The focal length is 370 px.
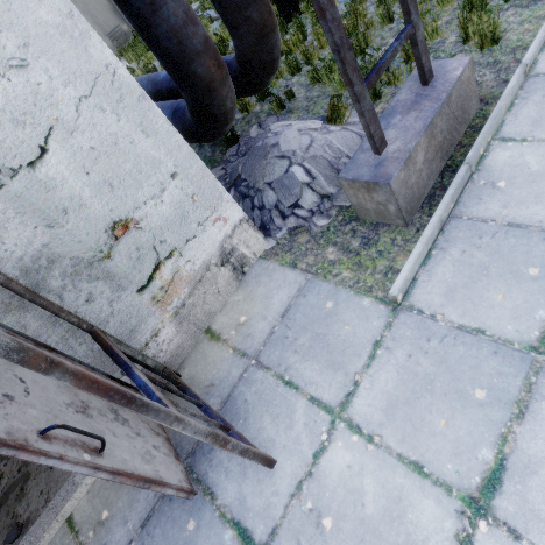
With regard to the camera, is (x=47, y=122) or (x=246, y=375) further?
(x=246, y=375)

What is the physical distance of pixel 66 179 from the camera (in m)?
2.82

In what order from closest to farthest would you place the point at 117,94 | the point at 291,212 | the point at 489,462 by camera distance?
1. the point at 489,462
2. the point at 117,94
3. the point at 291,212

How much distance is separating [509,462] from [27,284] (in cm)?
339

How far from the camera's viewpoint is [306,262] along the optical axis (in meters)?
3.86

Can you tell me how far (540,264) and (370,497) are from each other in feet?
6.57

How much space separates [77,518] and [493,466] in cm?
344

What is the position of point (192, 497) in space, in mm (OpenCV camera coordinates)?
(-585, 1671, 2930)

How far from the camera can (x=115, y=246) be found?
319 cm

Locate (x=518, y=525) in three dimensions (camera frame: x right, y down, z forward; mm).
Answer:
(1303, 1328, 1984)

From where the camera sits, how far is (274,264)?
4.09 m

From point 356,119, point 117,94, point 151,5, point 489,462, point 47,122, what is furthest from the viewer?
point 356,119

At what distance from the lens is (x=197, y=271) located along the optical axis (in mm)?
3799

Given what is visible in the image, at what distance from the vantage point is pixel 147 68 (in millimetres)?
12809

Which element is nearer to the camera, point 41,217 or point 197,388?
point 41,217

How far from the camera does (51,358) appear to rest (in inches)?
63.1

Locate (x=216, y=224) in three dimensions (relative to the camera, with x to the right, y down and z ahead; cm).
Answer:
(-56, -50, 379)

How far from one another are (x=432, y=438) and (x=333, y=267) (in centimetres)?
171

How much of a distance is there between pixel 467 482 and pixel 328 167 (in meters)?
3.30

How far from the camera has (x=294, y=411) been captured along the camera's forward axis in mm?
3008

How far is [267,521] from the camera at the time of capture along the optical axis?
2666 mm

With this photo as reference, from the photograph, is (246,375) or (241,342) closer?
(246,375)

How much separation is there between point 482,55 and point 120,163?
14.5 feet
